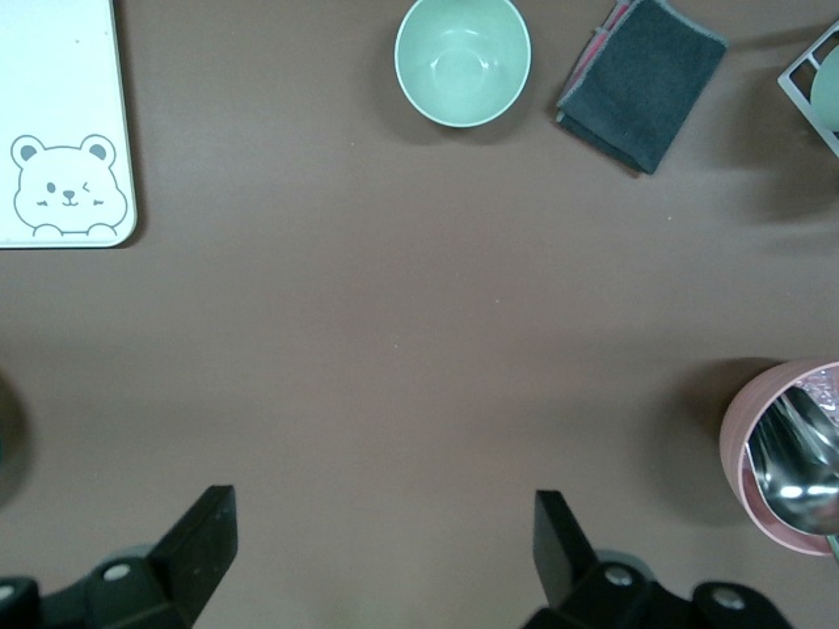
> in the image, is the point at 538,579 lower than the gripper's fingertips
yes
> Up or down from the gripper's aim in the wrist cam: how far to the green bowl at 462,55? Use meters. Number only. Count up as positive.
+0.268
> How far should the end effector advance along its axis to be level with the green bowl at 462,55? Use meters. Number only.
0.345
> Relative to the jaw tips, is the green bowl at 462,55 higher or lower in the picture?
higher
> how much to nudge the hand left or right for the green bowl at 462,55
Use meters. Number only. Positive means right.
+0.051
